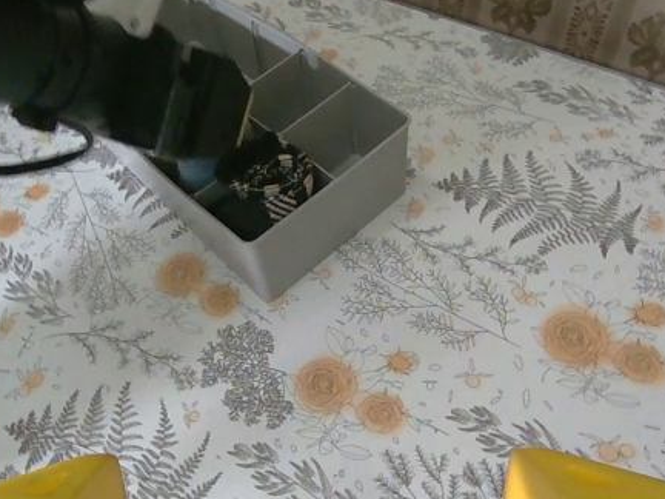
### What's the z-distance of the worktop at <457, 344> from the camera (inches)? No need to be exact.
16 inches, roughly.

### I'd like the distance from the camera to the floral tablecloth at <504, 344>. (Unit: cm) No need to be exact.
Roughly 42 centimetres from the viewpoint.

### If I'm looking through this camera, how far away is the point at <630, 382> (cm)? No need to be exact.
It's about 39 centimetres away.

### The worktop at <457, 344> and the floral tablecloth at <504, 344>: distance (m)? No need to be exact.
0.03 metres

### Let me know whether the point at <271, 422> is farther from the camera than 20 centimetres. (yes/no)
Yes.

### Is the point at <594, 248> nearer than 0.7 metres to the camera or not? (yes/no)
Yes.

